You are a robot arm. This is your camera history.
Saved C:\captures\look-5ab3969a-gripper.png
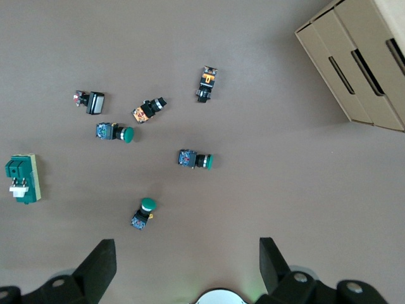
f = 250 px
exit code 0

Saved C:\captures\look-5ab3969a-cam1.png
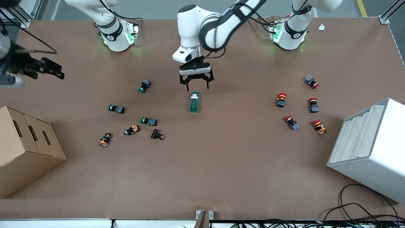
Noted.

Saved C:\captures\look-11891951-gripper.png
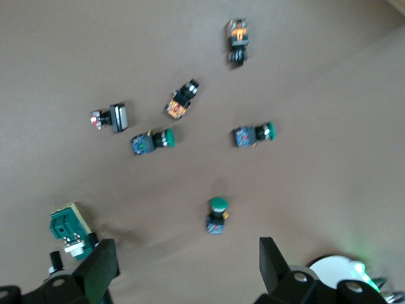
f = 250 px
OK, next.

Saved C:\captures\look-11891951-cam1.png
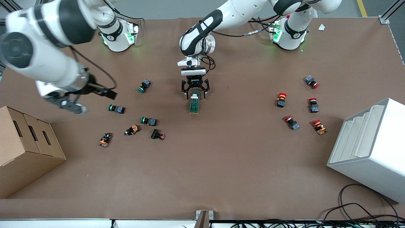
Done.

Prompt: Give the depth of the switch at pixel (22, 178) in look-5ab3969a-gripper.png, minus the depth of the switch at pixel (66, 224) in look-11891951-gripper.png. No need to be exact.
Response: 10 cm

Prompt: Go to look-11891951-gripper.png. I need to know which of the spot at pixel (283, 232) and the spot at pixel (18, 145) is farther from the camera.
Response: the spot at pixel (283, 232)

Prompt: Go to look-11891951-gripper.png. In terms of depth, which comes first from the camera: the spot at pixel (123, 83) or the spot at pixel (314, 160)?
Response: the spot at pixel (123, 83)

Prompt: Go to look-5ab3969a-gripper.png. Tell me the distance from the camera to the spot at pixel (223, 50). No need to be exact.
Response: approximately 54 cm

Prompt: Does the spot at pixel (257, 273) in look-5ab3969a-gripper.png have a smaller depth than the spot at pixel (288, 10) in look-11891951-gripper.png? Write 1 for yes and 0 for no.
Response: 0

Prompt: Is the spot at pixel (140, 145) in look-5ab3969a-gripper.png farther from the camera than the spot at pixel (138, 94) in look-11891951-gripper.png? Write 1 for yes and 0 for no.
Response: 1

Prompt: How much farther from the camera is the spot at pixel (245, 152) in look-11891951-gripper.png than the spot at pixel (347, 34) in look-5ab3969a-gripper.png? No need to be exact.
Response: 15 cm

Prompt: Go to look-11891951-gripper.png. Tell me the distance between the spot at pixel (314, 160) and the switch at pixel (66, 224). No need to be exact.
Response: approximately 53 cm

